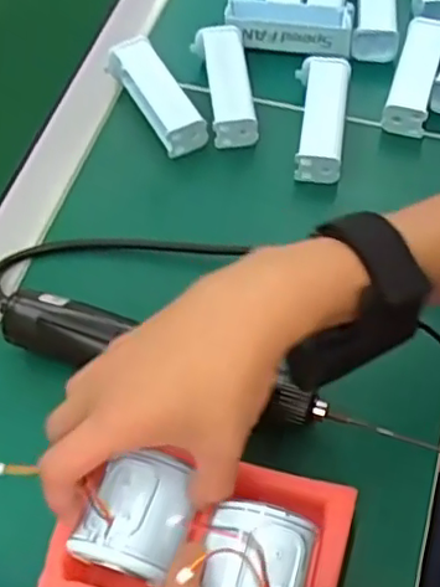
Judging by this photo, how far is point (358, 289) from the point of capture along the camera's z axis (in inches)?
11.68

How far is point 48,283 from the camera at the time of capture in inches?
19.11

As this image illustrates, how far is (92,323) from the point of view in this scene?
0.43m

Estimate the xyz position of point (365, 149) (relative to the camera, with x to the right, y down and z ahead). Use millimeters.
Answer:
(119, -115, 581)

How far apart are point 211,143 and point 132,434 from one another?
31.0 cm

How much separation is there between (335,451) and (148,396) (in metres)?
0.15

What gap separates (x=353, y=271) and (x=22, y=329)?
0.23 metres

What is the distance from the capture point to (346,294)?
0.972 ft

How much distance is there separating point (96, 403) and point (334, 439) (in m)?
0.15

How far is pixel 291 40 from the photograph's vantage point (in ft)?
1.98

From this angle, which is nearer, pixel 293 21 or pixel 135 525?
pixel 135 525

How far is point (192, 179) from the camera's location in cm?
56.0

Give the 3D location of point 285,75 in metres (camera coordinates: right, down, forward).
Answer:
(0.056, -0.176, 0.603)

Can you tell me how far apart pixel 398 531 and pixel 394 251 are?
0.16m

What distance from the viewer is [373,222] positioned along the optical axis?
0.31 metres

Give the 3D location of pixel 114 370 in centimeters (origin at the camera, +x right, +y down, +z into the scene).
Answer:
(-4.6, 3.5, 31.1)

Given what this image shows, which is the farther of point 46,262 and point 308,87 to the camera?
point 308,87

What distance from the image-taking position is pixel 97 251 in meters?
0.50

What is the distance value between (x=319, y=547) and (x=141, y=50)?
0.42 m

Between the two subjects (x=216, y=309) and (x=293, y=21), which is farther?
(x=293, y=21)

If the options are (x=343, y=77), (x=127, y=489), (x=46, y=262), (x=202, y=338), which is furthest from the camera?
(x=343, y=77)

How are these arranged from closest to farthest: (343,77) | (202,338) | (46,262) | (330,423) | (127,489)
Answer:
(202,338)
(127,489)
(330,423)
(46,262)
(343,77)

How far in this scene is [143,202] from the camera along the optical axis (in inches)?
22.49
